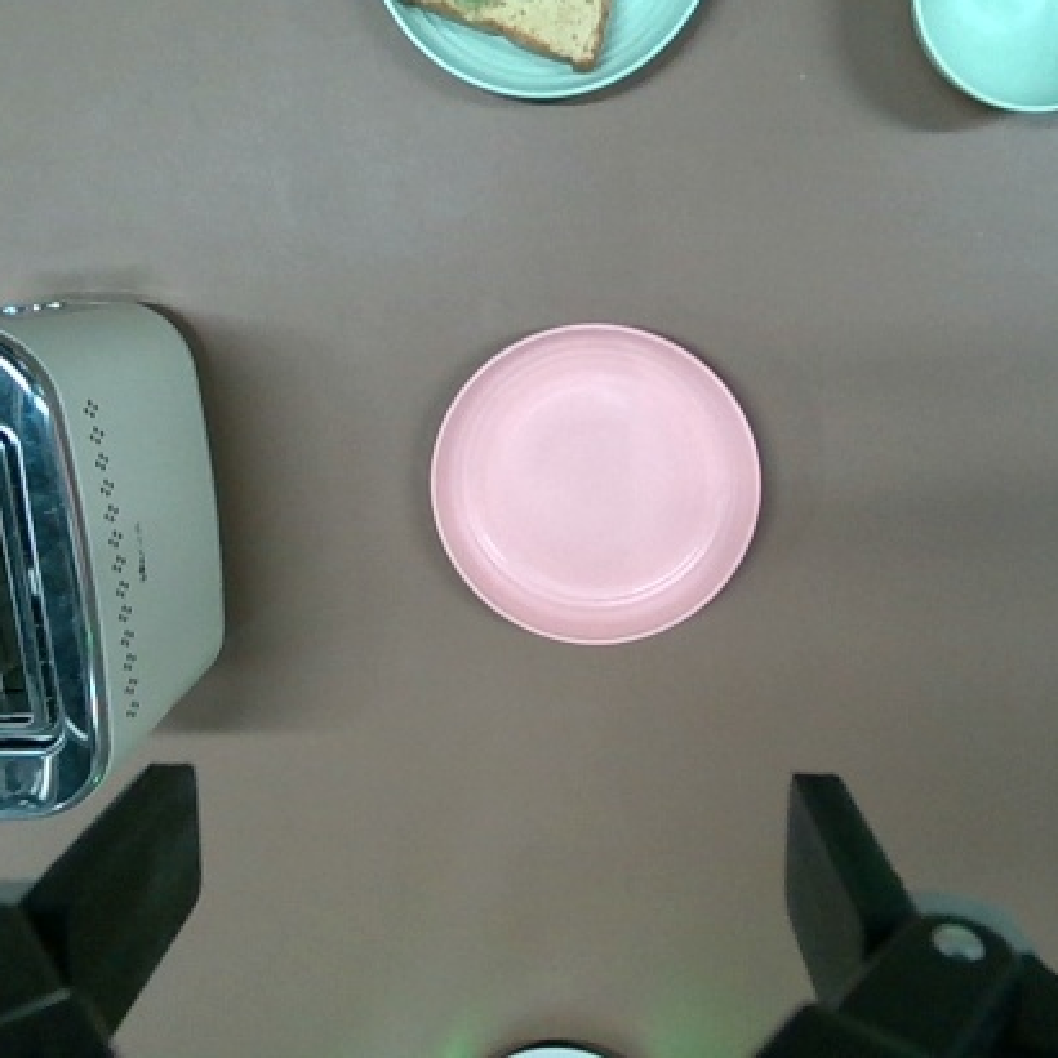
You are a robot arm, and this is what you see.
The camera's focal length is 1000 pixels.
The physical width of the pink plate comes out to 0.200 m.
